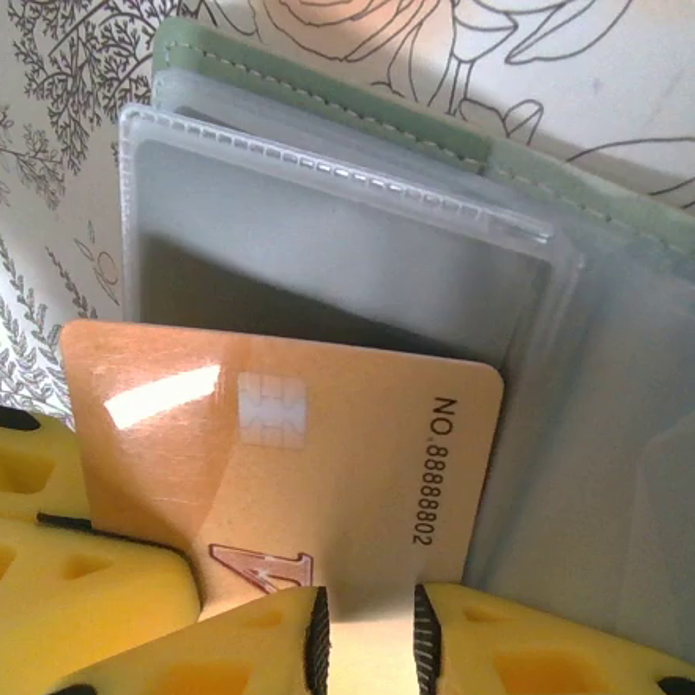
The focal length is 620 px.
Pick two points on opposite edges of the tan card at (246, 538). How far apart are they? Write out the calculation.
Actual size ~ 5.5 cm
Endpoints: (93, 519), (462, 566)
Apparent size = sqrt((462 - 93)**2 + (566 - 519)**2) = 372 px
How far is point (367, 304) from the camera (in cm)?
7.5
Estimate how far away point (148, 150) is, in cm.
7.5
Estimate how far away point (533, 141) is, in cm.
6.7
